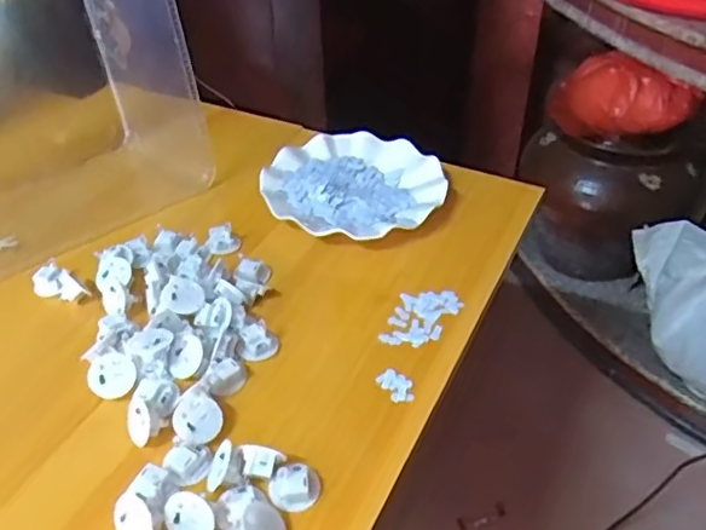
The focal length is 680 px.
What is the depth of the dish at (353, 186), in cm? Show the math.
Opposite edges: (258, 186), (449, 186)
Physical size ≈ 19.9 cm
Size in the image = 449 - 258 = 191 px
Depth = focal length × physical size / size in the image = 680 × 19.9 / 191 = 70.8 cm
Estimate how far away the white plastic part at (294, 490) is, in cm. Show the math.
Opposite edges: (267, 487), (321, 487)
Physical size ≈ 3.5 cm
Size in the image = 321 - 267 = 54 px
Depth = focal length × physical size / size in the image = 680 × 3.5 / 54 = 44.1 cm
